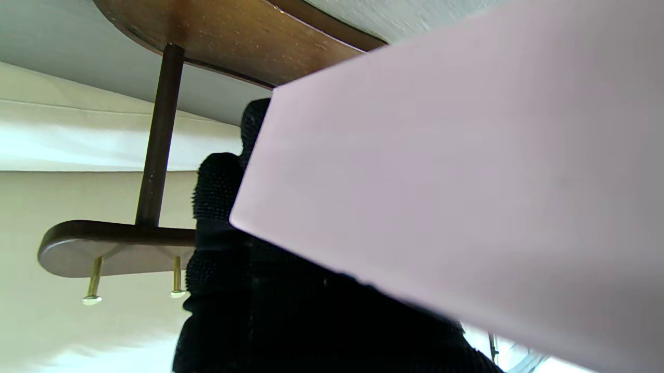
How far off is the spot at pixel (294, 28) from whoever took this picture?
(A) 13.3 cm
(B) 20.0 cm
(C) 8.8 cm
(B) 20.0 cm
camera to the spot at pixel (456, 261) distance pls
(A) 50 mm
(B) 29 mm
(A) 50 mm
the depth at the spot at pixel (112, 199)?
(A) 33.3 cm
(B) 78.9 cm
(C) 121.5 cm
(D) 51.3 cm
(A) 33.3 cm
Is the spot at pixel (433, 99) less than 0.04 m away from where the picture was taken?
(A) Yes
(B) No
(B) No
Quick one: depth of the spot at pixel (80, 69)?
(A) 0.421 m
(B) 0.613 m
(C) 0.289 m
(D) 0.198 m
(C) 0.289 m
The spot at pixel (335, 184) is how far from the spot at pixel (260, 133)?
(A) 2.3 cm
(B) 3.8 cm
(B) 3.8 cm
